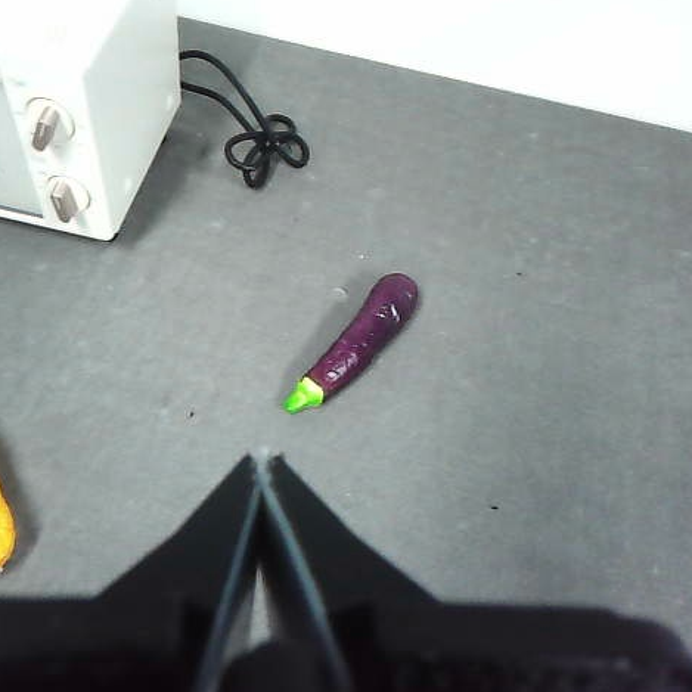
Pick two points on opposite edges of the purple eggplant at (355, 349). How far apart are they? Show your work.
Real span ≈ 3.5 cm
Endpoints: (338, 336), (371, 361)
Span in the image = √((371 - 338)² + (361 - 336)²) = 41 px
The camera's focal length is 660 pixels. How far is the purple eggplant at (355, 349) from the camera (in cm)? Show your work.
Distance = focal length × real span / span in the image = 660 × 3.5 / 41 = 56.3 cm
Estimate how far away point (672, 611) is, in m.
0.479
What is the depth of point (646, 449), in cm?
55.0
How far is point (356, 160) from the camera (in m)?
0.720
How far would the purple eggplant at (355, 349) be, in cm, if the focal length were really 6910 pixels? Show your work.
Distance = focal length × real span / span in the image = 6910 × 3.5 / 41 = 589.9 cm
